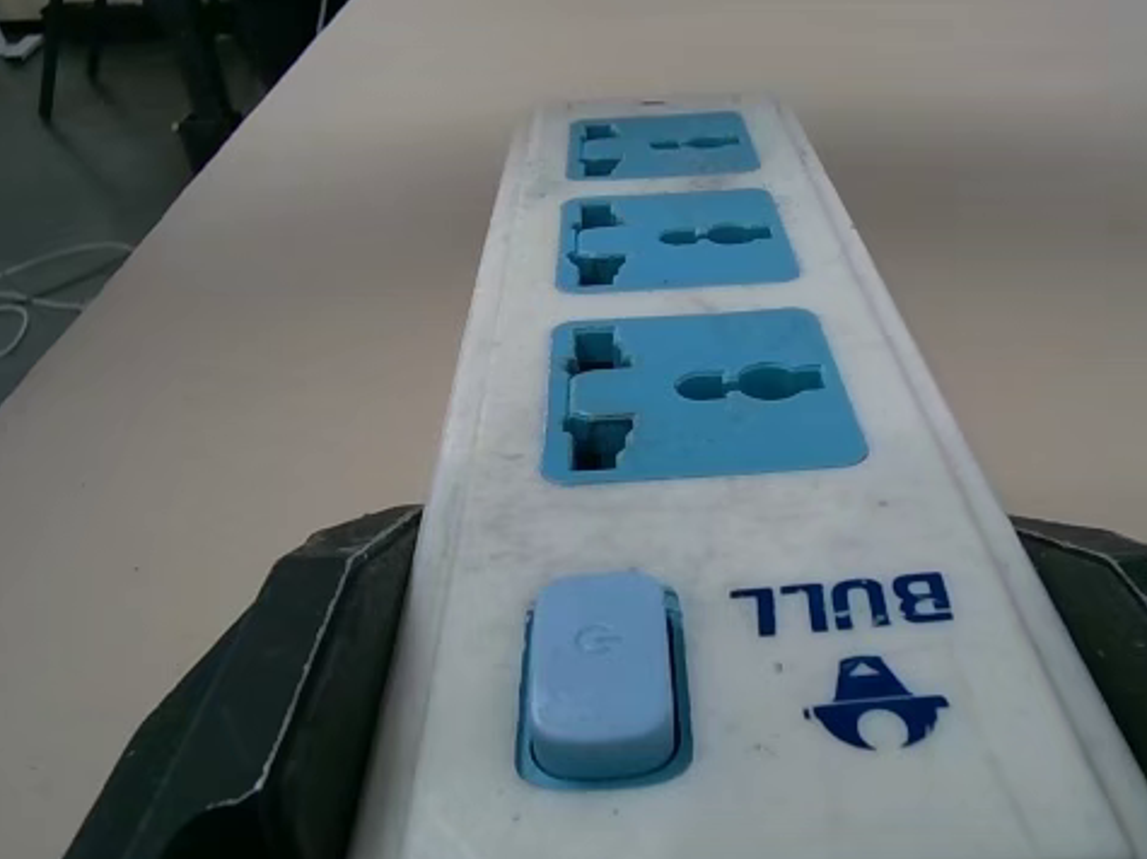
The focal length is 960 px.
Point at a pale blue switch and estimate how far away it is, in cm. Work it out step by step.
Position in the image: (600, 674)
Endpoints: (522, 679), (679, 679)
Span in the image = 679 - 522 = 157 px
Real span ~ 1.1 cm
Depth = focal length * real span / span in the image = 960 * 1.1 / 157 = 6.7 cm
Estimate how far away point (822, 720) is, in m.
0.07
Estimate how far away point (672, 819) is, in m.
0.06
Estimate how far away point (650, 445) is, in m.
0.09
